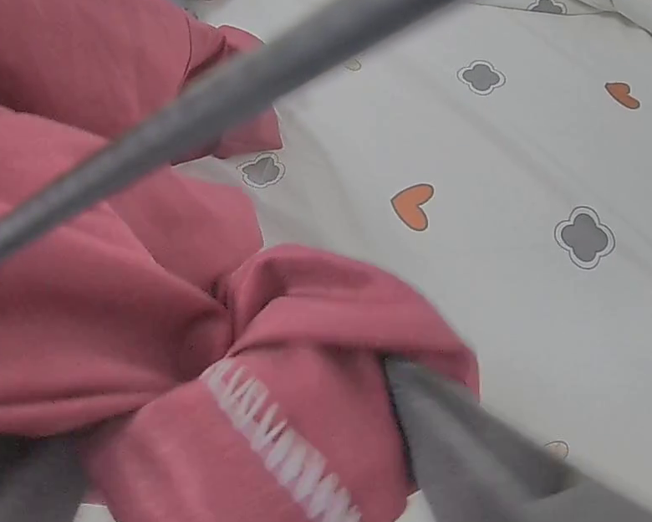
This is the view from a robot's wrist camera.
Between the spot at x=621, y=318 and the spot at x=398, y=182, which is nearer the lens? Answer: spot at x=621, y=318
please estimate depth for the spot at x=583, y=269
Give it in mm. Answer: 319
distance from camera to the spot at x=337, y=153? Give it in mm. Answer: 391
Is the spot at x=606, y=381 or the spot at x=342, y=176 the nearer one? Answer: spot at x=606, y=381
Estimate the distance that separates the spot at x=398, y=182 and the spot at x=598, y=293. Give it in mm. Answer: 181
